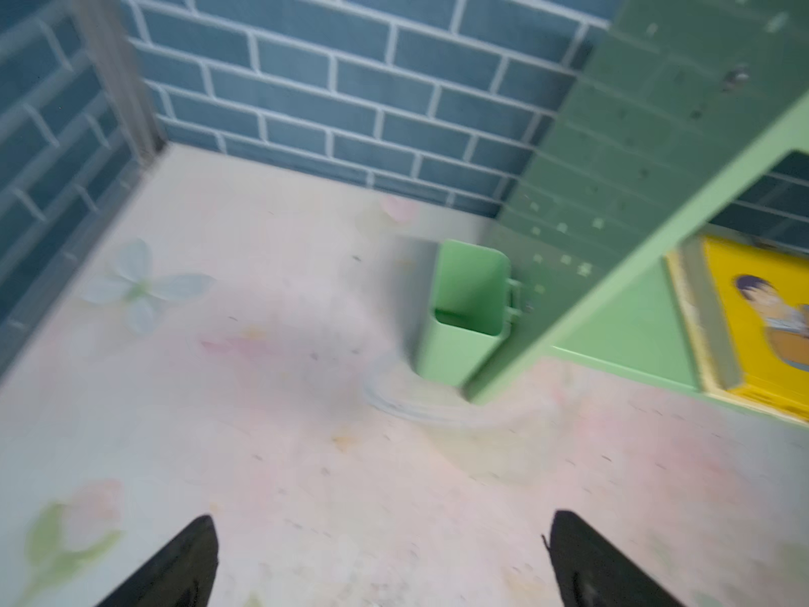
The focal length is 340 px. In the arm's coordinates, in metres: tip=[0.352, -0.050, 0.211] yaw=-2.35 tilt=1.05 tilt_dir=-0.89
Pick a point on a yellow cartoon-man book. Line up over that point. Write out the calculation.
Yellow cartoon-man book: pixel (784, 317)
Going straight down, the gripper lands at: (328, 553)
Gap right in the picture ≈ 0.349 m
Gap up in the picture ≈ 0.151 m
Picture right, in the arm's axes = (cos(yaw), sin(yaw)) = (cos(-2.35), sin(-2.35)) = (-0.703, -0.711)
Picture up, in the arm's axes = (-sin(yaw), cos(yaw)) = (0.711, -0.703)
Move = gap right · picture right + gap up · picture up = 0.349 · (-0.703, -0.711) + 0.151 · (0.711, -0.703) = (-0.138, -0.354) m
Goal = tip + move = (0.352, -0.050) + (-0.138, -0.354) = (0.214, -0.404) m
Length of the move = √((-0.138)² + (-0.354)²) = 0.380 m
Lined up already (within 0.02 m)? 0.380 ≥ 0.02, so no
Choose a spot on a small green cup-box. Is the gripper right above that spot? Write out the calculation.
Small green cup-box: pixel (451, 334)
Going straight down, the gripper lands at: (328, 553)
Gap right in the picture ≈ 0.079 m
Gap up in the picture ≈ 0.136 m
Picture right, in the arm's axes = (cos(yaw), sin(yaw)) = (cos(-2.35), sin(-2.35)) = (-0.703, -0.711)
Picture up, in the arm's axes = (-sin(yaw), cos(yaw)) = (0.711, -0.703)
Move = gap right · picture right + gap up · picture up = 0.079 · (-0.703, -0.711) + 0.136 · (0.711, -0.703) = (0.041, -0.152) m
Goal = tip + move = (0.352, -0.050) + (0.041, -0.152) = (0.393, -0.202) m
Length of the move = √(0.041² + (-0.152)²) = 0.157 m
Lined up (within 0.02 m)? 0.157 ≥ 0.02, so no
